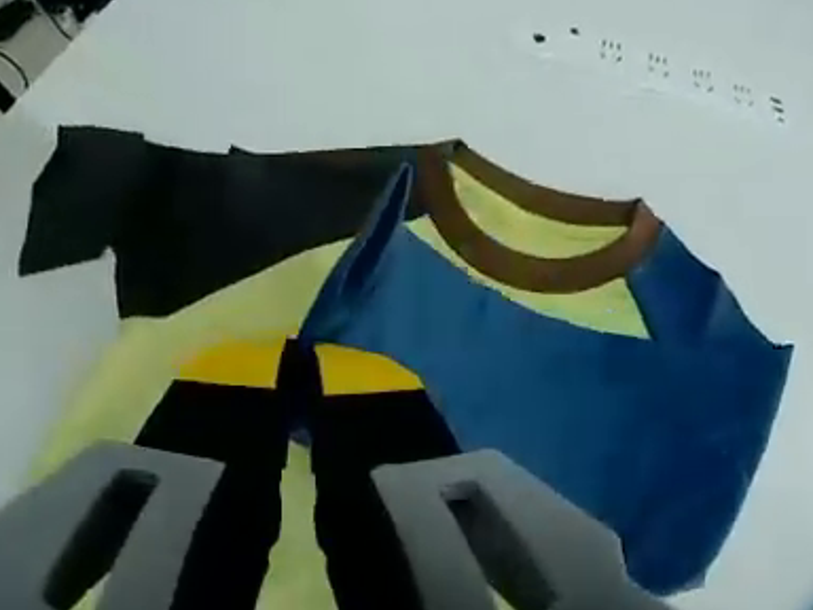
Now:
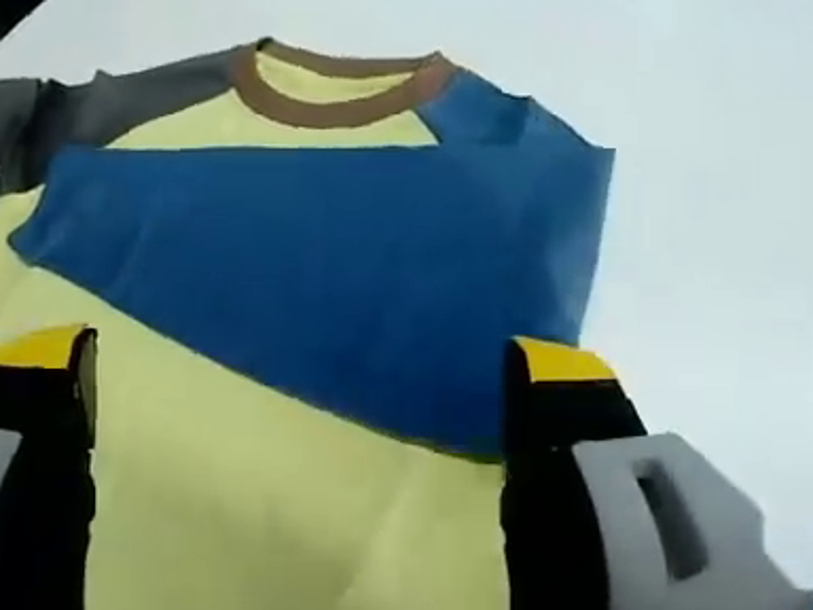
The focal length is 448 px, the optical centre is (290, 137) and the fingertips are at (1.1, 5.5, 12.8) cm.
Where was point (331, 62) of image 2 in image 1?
[527, 190]
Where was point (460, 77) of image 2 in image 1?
[662, 236]
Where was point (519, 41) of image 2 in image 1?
[688, 176]
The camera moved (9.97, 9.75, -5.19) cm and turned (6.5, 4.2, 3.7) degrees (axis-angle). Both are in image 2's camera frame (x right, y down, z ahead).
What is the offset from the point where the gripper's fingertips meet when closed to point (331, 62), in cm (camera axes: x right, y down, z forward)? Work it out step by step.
Same point in image 1: (527, 190)
Lens distortion: too large to triangulate
Estimated depth ≈ 28.3 cm
Right of the camera = (x − centre x) × depth / focal length = (331 − 290) × 28.3 / 448 = 2.6 cm
Down from the camera = (y − centre y) × depth / focal length = (62 − 137) × 28.3 / 448 = -4.7 cm
Offset = (right, down, depth) − fingertips = (2.6, -4.7, 28.3) − (1.1, 5.5, 12.8) = (1.5, -10.2, 15.5) cm
Between the fingers? no
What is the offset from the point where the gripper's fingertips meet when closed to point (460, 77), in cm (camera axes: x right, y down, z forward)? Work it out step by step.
Same point in image 1: (662, 236)
Lens distortion: too large to triangulate
Estimated depth ≈ 24.4 cm
Right of the camera ≈ 9.8 cm
Down from the camera ≈ -3.5 cm
Offset = (right, down, depth) − fingertips = (9.8, -3.5, 24.4) − (1.1, 5.5, 12.8) = (8.7, -9.0, 11.6) cm
Between the fingers? no
